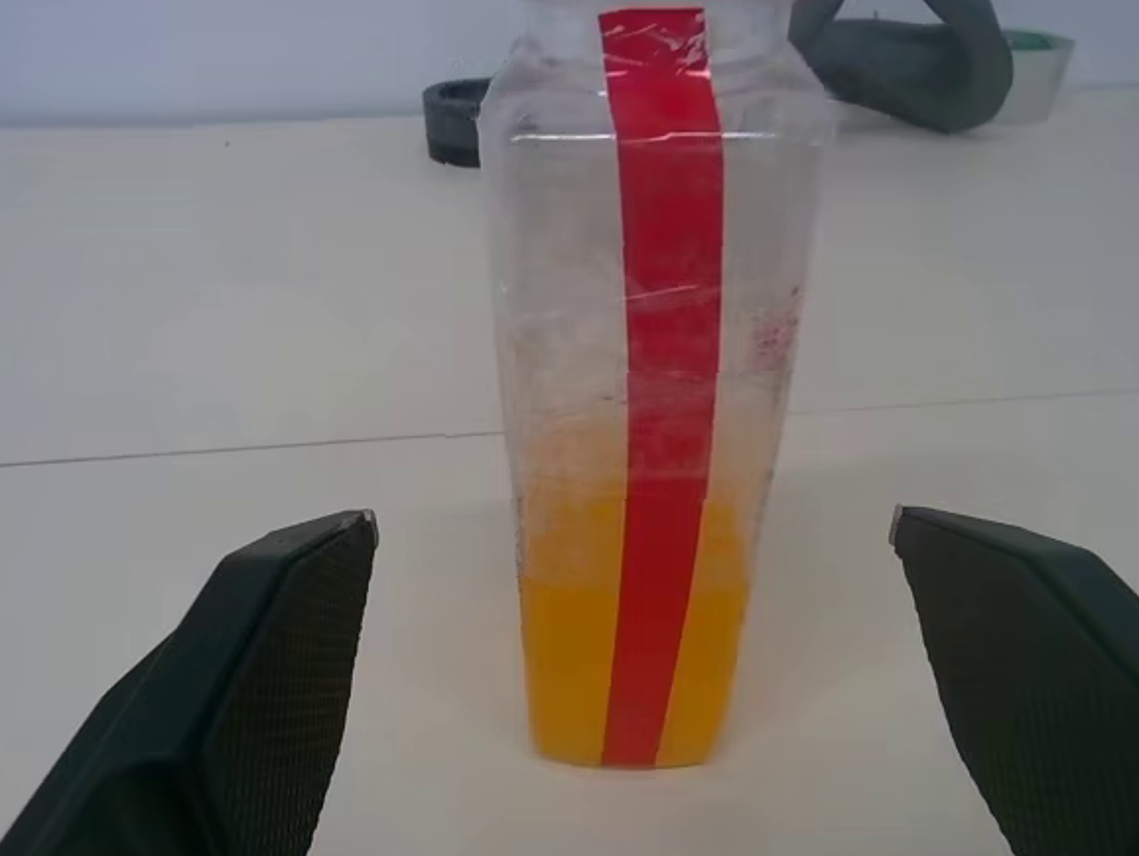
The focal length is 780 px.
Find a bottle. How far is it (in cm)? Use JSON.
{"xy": [653, 133], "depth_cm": 9.4}
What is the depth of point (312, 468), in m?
0.229
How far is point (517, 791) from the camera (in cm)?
15.3
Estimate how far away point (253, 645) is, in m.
0.066
